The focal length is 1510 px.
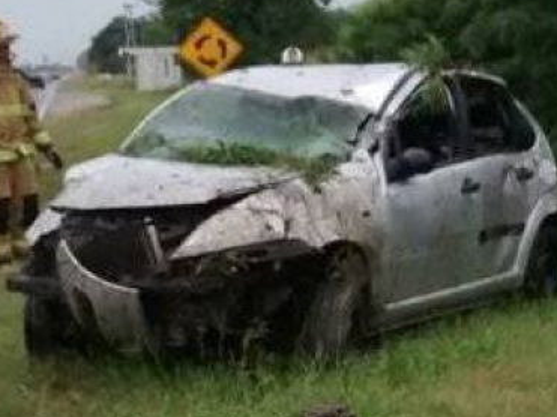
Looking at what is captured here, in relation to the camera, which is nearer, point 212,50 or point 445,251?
point 445,251

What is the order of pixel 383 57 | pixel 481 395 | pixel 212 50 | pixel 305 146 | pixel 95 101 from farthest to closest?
pixel 95 101, pixel 383 57, pixel 212 50, pixel 305 146, pixel 481 395

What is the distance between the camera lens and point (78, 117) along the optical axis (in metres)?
44.6

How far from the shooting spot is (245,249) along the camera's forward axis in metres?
6.73

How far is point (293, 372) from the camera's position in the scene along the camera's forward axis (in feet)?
22.9

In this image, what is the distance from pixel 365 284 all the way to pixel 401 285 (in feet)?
1.31

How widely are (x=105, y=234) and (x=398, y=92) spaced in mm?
2164

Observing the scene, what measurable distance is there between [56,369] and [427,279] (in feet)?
6.63

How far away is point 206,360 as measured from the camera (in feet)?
23.4

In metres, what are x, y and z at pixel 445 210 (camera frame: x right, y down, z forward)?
(0.88, 0.01, 8.15)

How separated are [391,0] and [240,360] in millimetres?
26524

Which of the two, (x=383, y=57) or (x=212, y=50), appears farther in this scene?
(x=383, y=57)

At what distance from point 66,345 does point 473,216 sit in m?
2.41

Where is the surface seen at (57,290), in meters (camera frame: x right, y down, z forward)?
(-1.04, 0.39, 7.09)

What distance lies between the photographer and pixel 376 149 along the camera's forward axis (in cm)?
775

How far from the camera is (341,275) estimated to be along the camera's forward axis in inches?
284

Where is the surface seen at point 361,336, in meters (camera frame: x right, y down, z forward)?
(0.40, 0.63, 7.52)

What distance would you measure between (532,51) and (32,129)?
11608 mm

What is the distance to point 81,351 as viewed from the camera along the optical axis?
24.9 feet

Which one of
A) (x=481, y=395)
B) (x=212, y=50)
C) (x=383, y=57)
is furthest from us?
(x=383, y=57)

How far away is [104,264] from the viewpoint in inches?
269

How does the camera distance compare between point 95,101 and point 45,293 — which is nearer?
point 45,293

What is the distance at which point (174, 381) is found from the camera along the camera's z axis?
6.93 m
